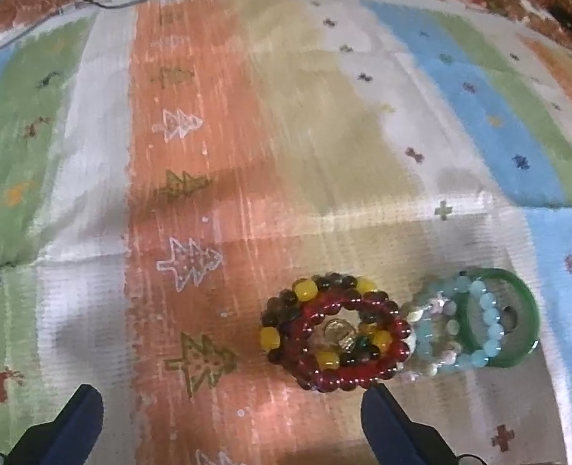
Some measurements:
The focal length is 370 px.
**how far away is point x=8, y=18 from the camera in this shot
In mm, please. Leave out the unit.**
422

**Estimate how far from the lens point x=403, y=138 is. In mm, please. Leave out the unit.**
308

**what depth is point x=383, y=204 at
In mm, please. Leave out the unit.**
268

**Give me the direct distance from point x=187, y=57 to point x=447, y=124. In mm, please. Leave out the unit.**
267

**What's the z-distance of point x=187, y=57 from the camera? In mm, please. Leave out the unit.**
344

